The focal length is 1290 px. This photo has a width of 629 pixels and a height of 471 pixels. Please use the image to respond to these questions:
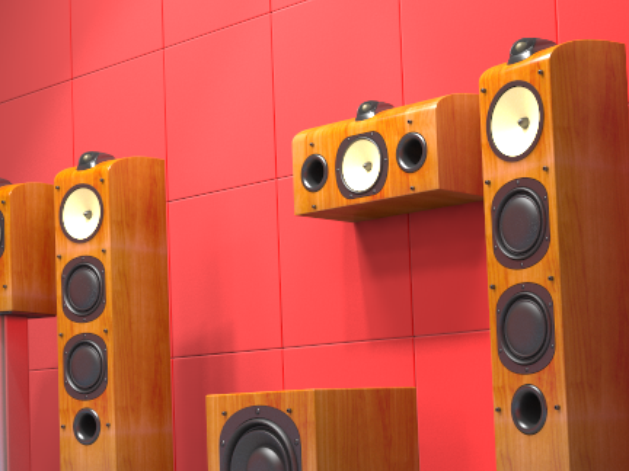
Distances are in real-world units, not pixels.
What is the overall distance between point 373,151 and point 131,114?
1.32 meters

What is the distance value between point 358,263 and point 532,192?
1102 mm

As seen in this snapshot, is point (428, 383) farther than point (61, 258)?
No

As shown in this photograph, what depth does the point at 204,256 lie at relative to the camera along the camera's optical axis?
4.03 meters

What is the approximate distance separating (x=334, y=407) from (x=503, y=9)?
3.74ft

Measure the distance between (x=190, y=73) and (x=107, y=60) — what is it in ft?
1.46

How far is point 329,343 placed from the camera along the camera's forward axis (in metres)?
3.63

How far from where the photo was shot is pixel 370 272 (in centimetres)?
354

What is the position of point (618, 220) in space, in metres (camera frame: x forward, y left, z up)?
(2.58, -0.61, 0.03)

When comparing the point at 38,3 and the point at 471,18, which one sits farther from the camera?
the point at 38,3

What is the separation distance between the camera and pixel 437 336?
3.36 m

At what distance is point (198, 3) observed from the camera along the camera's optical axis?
4137 millimetres

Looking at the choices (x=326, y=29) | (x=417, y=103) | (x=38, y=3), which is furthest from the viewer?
(x=38, y=3)

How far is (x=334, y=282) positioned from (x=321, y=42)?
0.69m

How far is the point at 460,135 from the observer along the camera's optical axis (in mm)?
3181

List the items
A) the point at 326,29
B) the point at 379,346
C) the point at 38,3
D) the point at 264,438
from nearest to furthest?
the point at 264,438 → the point at 379,346 → the point at 326,29 → the point at 38,3

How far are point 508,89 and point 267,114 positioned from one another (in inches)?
54.2

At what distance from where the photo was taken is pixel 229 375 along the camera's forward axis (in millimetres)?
3913

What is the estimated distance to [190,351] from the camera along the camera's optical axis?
4.05 metres

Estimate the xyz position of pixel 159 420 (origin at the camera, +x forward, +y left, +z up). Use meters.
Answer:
(3.57, 0.43, -0.51)

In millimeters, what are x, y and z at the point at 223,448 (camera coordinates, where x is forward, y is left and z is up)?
(2995, 211, -496)

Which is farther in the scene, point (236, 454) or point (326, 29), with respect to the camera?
point (326, 29)

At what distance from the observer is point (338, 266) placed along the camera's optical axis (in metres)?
3.63
